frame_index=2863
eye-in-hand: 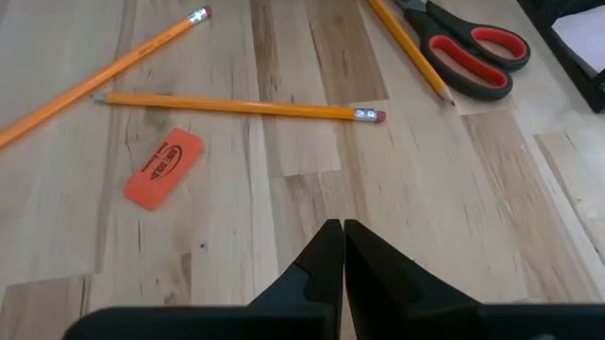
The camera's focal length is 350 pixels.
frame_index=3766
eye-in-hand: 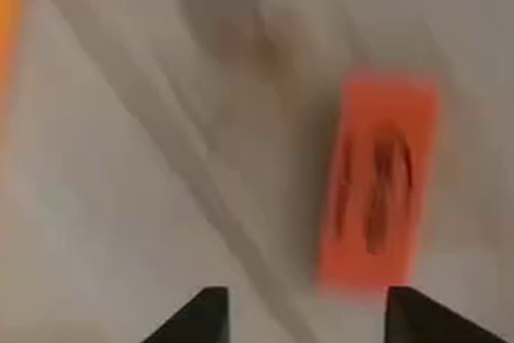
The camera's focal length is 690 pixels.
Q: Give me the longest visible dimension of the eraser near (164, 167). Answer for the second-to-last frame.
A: About 2.0 in, I think.
